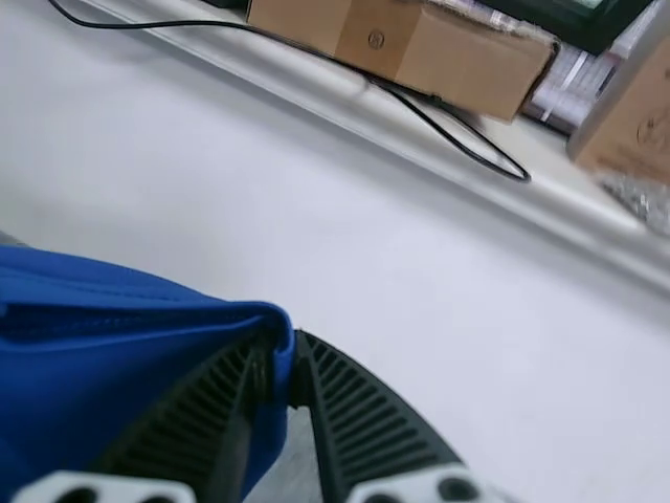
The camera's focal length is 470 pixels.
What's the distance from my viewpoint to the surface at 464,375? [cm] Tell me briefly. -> The depth of the surface at 464,375 is 42.5 cm.
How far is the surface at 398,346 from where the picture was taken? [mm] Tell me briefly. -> The surface at 398,346 appears at a camera distance of 426 mm.
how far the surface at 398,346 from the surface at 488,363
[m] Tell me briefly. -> The real-world distance between the surface at 398,346 and the surface at 488,363 is approximately 0.080 m.
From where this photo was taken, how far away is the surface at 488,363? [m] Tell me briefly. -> The surface at 488,363 sits 0.422 m from the camera.
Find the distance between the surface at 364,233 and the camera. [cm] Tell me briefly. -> The distance from the camera to the surface at 364,233 is 41.5 cm.
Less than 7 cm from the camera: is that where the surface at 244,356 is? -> No
